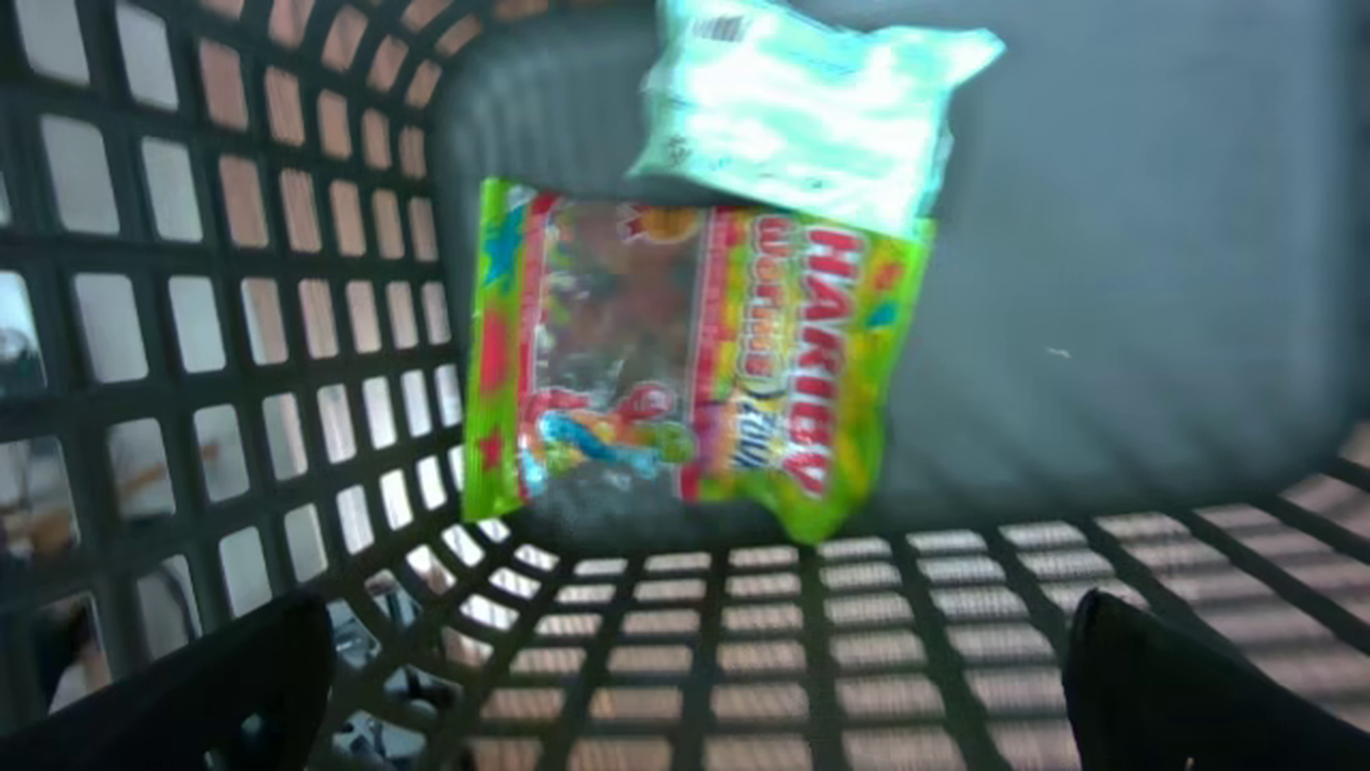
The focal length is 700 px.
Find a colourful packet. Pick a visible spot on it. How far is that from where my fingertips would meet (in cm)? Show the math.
Where the fingertips would meet: at (682, 635), depth ~ 9.5 cm
Colourful packet: at (688, 339), depth ~ 28.2 cm
Forward = object depth - fingertip depth = 28.2 - 9.5 = 18.7 cm
Right of the fingertips ~ 0.0 cm
Down from the fingertips ~ -5.4 cm
Straight-line distance = sqrt(forward**2 + right**2 + down**2) = sqrt(18.7**2 + 0.0**2 + (-5.4)**2) = 19.5 cm
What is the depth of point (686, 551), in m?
0.302
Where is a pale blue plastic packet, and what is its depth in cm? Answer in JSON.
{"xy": [797, 106], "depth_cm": 27.4}
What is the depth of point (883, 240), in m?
0.274
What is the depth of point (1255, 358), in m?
0.284
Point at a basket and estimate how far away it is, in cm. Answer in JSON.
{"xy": [230, 341], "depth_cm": 20.3}
